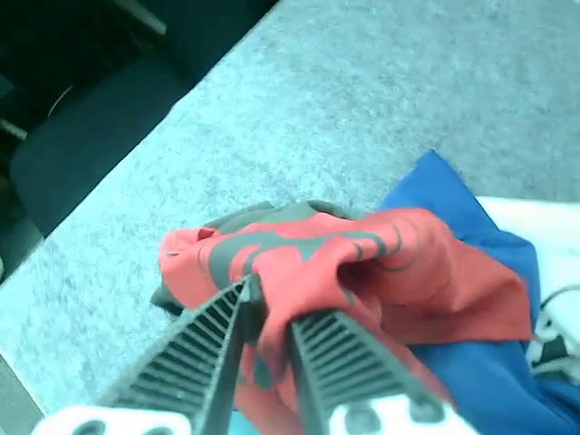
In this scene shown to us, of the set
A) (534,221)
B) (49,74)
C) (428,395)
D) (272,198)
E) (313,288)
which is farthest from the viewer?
(49,74)

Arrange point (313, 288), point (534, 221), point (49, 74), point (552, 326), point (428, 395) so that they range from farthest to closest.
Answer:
point (49, 74), point (534, 221), point (552, 326), point (313, 288), point (428, 395)

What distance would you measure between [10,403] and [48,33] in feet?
2.698

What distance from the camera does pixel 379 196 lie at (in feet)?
1.159

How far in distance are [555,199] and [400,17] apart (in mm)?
227

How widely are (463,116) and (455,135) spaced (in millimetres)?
20

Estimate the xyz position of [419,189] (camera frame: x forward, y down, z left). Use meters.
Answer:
(0.329, -0.023, -0.105)

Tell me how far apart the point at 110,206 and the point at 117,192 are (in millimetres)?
15

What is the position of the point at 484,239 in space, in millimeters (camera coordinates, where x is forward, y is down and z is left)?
(301, 15, -144)

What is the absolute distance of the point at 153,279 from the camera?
1.193 ft

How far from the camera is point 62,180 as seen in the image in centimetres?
77.4

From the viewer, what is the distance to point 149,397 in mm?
82

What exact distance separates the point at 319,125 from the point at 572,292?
239 millimetres

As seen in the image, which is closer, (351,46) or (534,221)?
(534,221)

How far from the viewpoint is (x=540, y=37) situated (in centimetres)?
37.6

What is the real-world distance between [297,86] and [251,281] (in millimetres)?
317

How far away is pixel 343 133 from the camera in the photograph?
37.9 centimetres

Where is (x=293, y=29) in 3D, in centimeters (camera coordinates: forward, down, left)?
(42.8, -19.7, -0.5)

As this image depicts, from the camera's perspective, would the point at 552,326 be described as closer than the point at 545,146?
Yes

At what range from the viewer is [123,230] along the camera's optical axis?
1.262ft

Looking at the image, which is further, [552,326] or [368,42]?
[368,42]

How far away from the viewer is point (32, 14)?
836mm

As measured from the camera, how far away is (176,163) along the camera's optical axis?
0.399 metres
